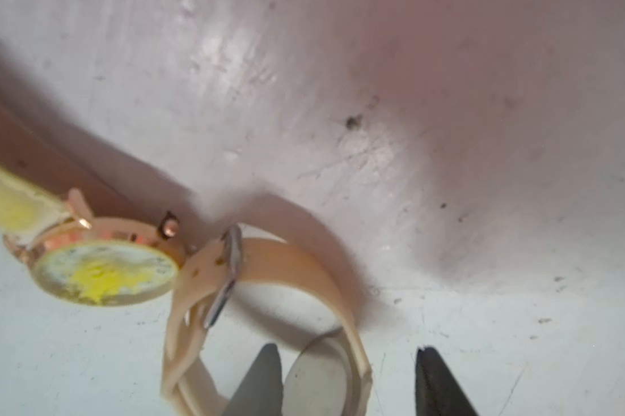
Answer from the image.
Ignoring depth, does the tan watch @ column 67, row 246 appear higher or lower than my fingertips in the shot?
higher

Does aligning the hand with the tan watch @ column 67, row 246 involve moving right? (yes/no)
no

